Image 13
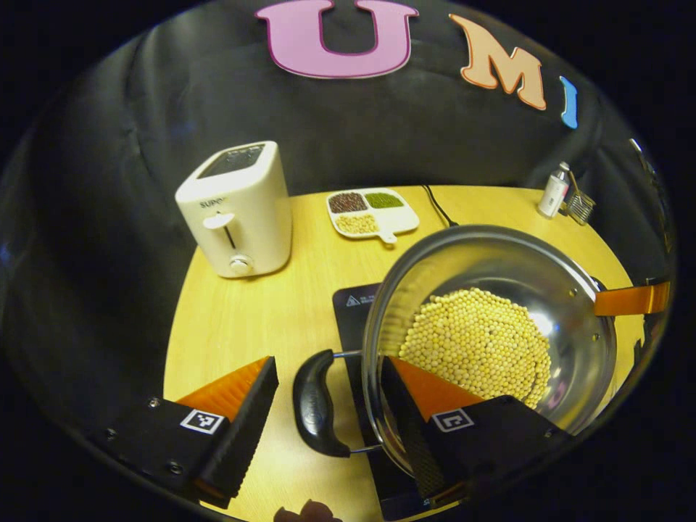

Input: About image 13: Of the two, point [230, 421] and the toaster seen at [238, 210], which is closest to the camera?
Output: Point [230, 421]
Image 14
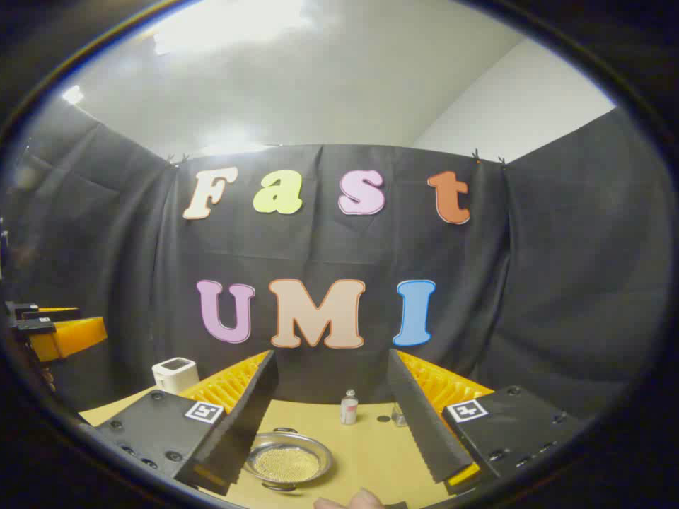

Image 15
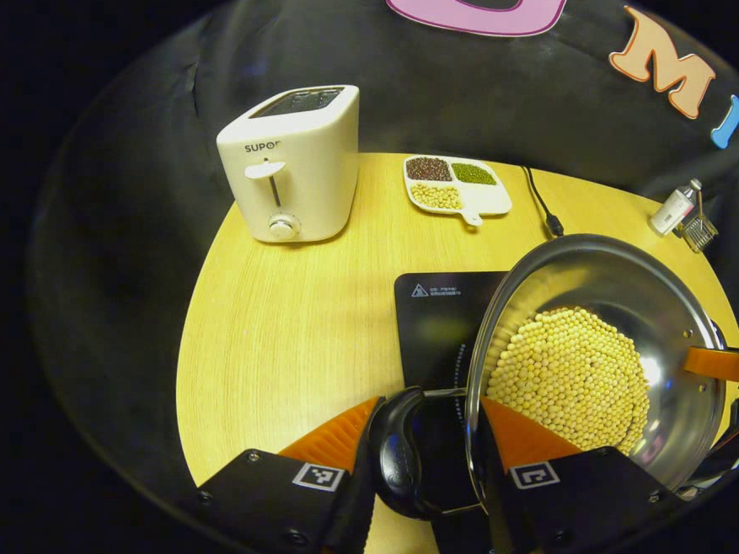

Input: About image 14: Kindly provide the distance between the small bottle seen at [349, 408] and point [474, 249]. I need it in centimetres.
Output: 86.8cm
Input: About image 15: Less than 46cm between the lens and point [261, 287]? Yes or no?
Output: Yes
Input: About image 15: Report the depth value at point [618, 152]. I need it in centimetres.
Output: 33.3cm
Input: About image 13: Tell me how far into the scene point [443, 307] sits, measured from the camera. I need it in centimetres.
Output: 21.5cm
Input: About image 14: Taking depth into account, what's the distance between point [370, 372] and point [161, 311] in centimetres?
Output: 101.7cm
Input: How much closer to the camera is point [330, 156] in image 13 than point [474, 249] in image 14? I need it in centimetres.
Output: 41.0cm
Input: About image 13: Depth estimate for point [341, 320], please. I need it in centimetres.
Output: 23.5cm
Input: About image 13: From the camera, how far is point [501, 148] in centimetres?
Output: 45.4cm
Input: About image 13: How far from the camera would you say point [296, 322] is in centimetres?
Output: 27.1cm
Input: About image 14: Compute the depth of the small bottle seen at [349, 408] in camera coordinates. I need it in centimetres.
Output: 62.6cm
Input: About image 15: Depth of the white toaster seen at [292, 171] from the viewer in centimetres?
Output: 22.4cm
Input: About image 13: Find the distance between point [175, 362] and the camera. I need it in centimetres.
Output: 21.4cm
